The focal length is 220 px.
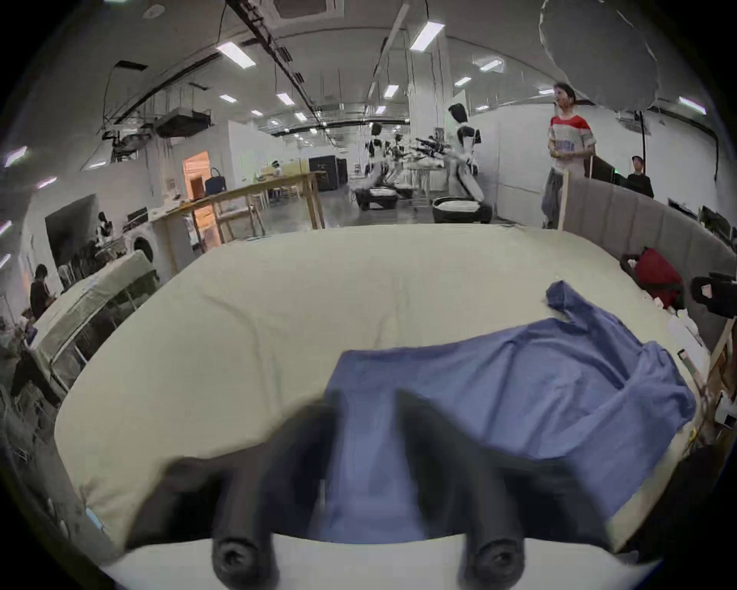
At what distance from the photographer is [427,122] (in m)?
4.20

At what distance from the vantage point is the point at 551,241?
0.73 metres

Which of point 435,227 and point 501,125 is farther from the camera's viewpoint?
point 501,125

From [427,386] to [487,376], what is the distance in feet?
0.27

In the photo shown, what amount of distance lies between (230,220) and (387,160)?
253.9 centimetres

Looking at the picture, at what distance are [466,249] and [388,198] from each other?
3151mm

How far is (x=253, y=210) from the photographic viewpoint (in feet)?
8.23

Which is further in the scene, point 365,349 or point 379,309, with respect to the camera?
point 379,309

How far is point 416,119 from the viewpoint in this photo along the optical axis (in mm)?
4221

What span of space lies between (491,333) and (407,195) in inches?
184.02

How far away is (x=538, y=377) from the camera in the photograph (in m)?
0.23

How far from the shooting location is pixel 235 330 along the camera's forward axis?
0.37m

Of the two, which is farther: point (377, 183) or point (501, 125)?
point (377, 183)

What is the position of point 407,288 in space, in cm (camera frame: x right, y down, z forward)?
(8.1, -1.6, 45.6)

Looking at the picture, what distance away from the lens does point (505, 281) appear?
1.494 ft

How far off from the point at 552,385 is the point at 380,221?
9.800ft

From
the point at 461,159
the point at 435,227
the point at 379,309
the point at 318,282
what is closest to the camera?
the point at 379,309

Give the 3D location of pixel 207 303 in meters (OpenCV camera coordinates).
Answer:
(-0.416, 0.019, 0.465)

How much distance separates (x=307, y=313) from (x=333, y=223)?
2.95m

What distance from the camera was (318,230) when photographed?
36.78 inches

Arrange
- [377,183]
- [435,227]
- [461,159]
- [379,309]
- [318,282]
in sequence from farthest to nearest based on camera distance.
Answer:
[377,183], [461,159], [435,227], [318,282], [379,309]

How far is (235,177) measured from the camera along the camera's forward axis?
16.580ft

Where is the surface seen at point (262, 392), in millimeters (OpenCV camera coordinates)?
(-141, 129, 251)
